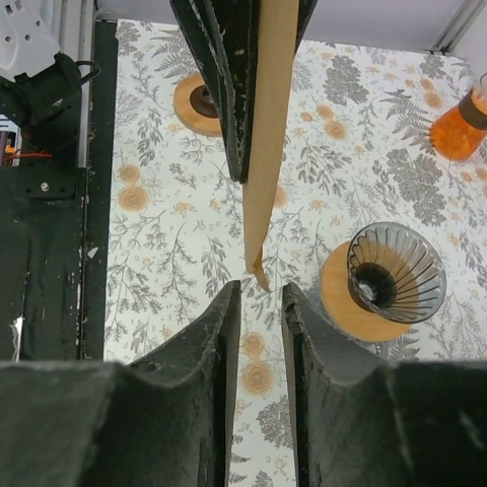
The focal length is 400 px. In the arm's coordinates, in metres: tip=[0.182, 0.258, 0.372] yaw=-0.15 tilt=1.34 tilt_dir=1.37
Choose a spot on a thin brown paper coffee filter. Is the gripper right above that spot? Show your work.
Thin brown paper coffee filter: pixel (278, 20)
Going straight down, the gripper lands at: (190, 391)
Error right in the picture: about -0.011 m (as if seen from straight overhead; perspective puts the point's pixel right of the landing spot)
Error up in the picture: about 0.053 m
Picture right, in the arm's axes = (cos(yaw), sin(yaw)) = (cos(-0.15), sin(-0.15)) = (0.989, -0.149)
Picture up, in the arm's axes = (-sin(yaw), cos(yaw)) = (0.149, 0.989)
Move = error right * picture right + error up * picture up = -0.011 * (0.989, -0.149) + 0.053 * (0.149, 0.989) = (-0.003, 0.054) m
New position = tip + move = (0.182, 0.258) + (-0.003, 0.054) = (0.179, 0.312) m
Length of the move = sqrt((-0.003)^2 + 0.054^2) = 0.054 m
Lined up (within 0.02 m)? 0.054 >= 0.02, so no
